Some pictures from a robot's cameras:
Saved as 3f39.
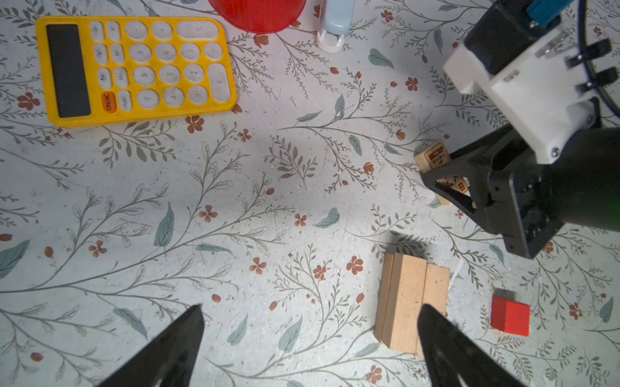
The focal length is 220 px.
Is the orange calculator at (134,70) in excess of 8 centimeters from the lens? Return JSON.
{"value": true}
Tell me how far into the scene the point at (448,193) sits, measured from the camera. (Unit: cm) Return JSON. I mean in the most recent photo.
{"value_cm": 21.4}
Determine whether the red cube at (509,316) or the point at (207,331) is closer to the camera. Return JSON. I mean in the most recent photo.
{"value": "point at (207,331)"}
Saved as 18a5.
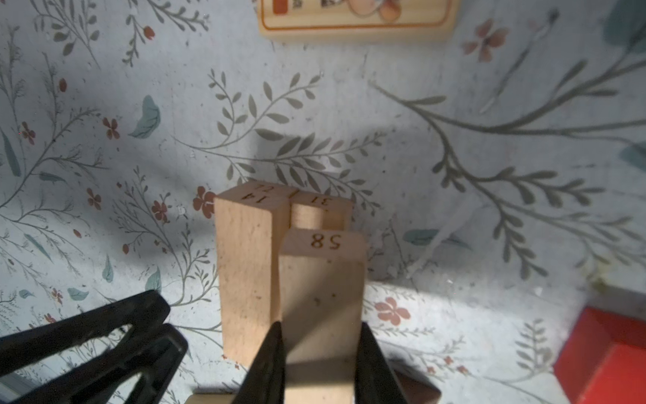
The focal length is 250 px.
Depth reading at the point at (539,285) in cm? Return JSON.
{"value_cm": 9.2}
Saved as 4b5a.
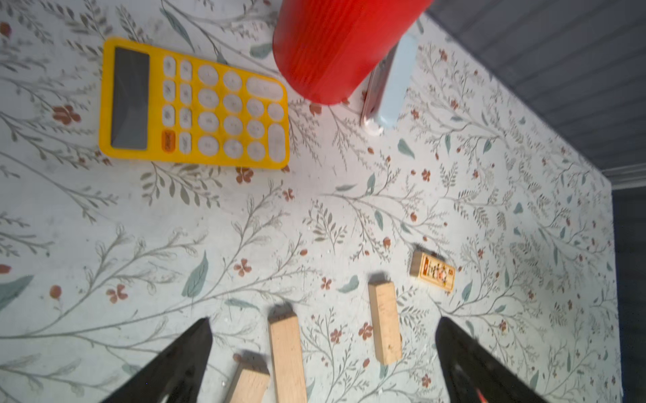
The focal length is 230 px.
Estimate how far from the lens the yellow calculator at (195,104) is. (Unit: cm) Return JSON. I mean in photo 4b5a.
{"value_cm": 18.8}
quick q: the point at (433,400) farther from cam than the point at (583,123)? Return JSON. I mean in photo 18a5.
{"value": true}
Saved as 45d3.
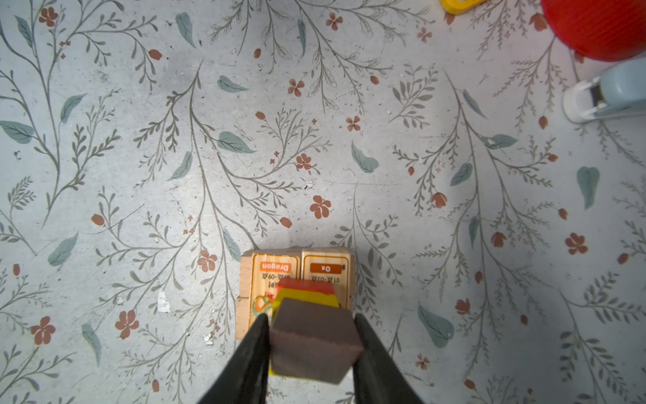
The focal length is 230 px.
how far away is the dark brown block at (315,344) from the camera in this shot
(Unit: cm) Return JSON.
{"value_cm": 7.5}
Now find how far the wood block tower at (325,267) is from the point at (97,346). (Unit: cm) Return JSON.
{"value_cm": 18.7}
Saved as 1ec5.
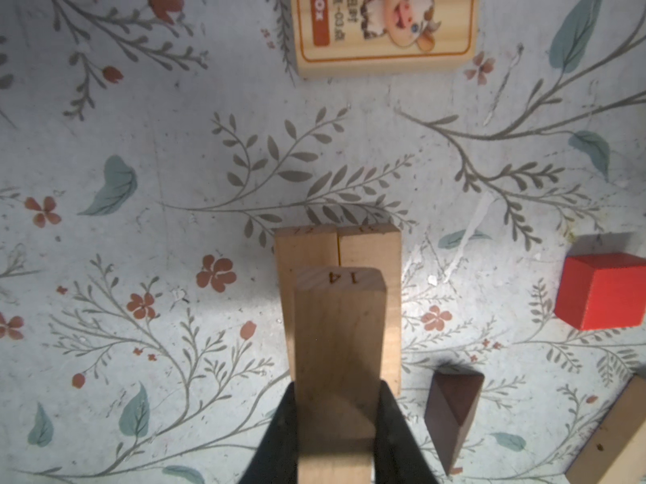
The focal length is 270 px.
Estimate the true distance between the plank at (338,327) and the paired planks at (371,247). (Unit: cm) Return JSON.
{"value_cm": 4.1}
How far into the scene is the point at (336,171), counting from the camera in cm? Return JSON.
{"value_cm": 11.1}
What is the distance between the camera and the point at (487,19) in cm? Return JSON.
{"value_cm": 9.8}
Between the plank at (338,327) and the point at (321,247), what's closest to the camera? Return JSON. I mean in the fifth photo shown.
{"value": "plank at (338,327)"}
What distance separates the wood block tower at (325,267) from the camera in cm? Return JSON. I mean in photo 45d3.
{"value_cm": 13.2}
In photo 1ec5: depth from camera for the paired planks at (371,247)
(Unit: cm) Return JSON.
{"value_cm": 10.5}
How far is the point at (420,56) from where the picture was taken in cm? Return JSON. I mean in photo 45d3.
{"value_cm": 18.7}
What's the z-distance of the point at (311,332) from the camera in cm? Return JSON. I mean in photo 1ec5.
{"value_cm": 7.3}
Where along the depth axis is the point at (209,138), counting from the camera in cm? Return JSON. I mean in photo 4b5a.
{"value_cm": 18.9}
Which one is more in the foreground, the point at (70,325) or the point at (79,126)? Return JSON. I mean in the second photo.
{"value": "point at (70,325)"}
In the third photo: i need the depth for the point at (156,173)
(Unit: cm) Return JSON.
{"value_cm": 18.4}
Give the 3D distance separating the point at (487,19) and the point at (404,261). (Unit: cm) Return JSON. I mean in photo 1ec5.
{"value_cm": 9.2}
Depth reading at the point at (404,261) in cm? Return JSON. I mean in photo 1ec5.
{"value_cm": 12.3}
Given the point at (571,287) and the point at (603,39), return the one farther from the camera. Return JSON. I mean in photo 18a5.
{"value": "point at (571,287)"}
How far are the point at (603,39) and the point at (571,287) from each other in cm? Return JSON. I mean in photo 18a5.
{"value_cm": 7.3}
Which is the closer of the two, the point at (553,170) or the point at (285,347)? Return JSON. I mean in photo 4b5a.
{"value": "point at (285,347)"}
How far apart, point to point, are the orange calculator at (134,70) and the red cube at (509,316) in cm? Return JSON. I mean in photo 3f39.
{"value_cm": 41.4}
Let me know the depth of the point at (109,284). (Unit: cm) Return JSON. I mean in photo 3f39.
{"value_cm": 17.6}
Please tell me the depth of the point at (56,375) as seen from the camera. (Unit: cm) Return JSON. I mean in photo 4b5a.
{"value_cm": 14.8}
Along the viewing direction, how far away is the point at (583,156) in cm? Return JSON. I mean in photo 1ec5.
{"value_cm": 11.2}
